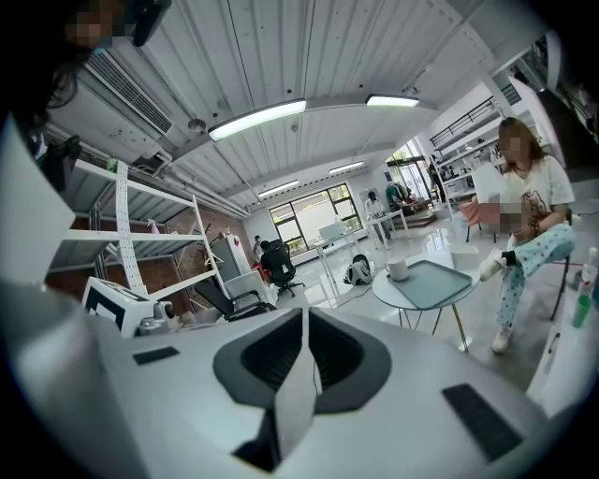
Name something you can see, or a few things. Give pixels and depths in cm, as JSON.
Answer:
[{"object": "cup", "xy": [400, 270], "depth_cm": 54.8}]

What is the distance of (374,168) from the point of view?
14.754 feet

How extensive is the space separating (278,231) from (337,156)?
9.367ft

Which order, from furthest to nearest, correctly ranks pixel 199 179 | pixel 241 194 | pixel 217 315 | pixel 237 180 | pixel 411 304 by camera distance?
pixel 241 194 → pixel 237 180 → pixel 199 179 → pixel 217 315 → pixel 411 304

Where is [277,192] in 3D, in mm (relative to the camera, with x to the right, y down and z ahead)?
(-852, -1489, 4369)

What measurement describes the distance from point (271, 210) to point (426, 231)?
4.499m

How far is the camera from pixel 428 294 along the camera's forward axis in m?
0.384

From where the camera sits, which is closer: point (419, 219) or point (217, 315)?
point (217, 315)

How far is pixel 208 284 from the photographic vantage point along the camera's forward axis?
3.999 feet

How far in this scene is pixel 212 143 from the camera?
152.1 centimetres

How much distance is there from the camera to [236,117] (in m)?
1.177

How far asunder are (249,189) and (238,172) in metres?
0.729

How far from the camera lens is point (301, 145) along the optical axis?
275.4cm

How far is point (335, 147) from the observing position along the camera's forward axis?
10.674ft

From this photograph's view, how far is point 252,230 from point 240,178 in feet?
5.959

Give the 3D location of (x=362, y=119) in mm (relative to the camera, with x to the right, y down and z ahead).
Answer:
(1227, -2509, 2323)

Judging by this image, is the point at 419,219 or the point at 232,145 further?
the point at 419,219

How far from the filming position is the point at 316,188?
4542 millimetres
